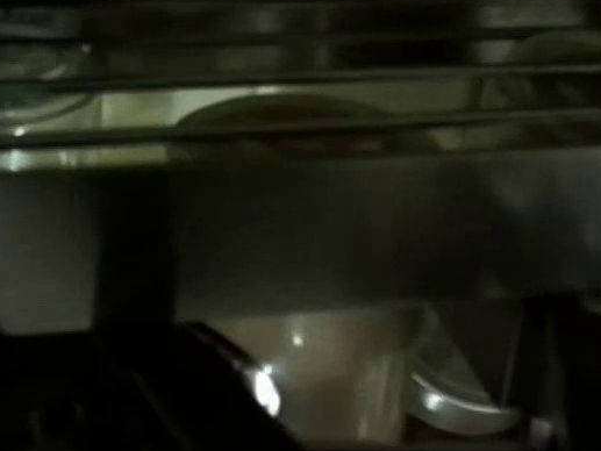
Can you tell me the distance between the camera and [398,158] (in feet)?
0.37

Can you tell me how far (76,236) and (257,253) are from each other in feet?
0.08

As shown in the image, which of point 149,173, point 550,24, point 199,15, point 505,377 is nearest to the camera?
point 149,173

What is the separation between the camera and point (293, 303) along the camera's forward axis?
0.389ft

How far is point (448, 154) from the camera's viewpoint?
0.376ft

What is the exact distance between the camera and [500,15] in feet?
0.64

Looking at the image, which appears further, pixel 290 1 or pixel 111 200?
pixel 290 1

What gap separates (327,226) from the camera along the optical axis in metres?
0.11

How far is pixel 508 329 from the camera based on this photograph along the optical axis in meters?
0.15

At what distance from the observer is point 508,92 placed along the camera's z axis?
15.7 centimetres

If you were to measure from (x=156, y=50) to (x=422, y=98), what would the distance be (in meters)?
0.05

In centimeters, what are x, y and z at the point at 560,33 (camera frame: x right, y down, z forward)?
(5.2, -4.0, 18.6)

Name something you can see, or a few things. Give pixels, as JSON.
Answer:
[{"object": "pale jar", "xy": [344, 374]}]

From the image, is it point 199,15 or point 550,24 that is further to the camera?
point 550,24

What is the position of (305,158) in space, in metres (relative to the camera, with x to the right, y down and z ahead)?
(0.000, -0.008, 0.108)

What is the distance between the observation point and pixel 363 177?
0.362 ft

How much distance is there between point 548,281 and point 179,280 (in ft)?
0.18

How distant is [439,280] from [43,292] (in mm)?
54
